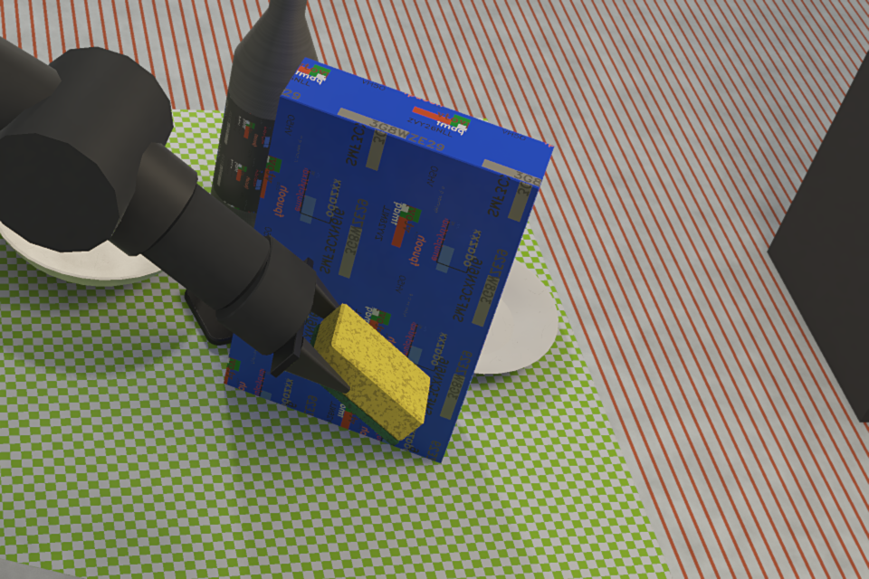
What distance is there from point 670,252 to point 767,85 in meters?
0.642

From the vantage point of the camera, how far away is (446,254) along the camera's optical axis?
1181 mm

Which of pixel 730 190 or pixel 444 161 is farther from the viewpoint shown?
pixel 730 190

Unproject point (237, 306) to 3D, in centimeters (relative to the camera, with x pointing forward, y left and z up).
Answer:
(103.7, 13.1, -1.1)

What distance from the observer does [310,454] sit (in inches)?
51.32

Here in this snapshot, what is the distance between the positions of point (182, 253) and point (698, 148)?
2.095 meters

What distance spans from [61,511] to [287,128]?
346mm

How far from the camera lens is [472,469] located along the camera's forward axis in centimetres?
133.2

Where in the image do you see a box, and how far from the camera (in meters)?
(394, 232), 1.181 meters

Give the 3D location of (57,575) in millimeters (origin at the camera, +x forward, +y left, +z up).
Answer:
(1151, 277, -211)

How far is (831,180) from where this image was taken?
2.605m

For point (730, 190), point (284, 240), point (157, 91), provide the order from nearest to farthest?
point (157, 91) → point (284, 240) → point (730, 190)

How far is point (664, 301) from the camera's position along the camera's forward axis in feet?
8.686

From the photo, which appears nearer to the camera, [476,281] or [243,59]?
[476,281]

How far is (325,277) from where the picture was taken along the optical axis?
1.228m

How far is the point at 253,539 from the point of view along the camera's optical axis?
1.228 metres

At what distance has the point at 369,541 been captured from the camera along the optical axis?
1.253 meters

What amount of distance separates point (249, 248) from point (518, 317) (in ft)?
1.578
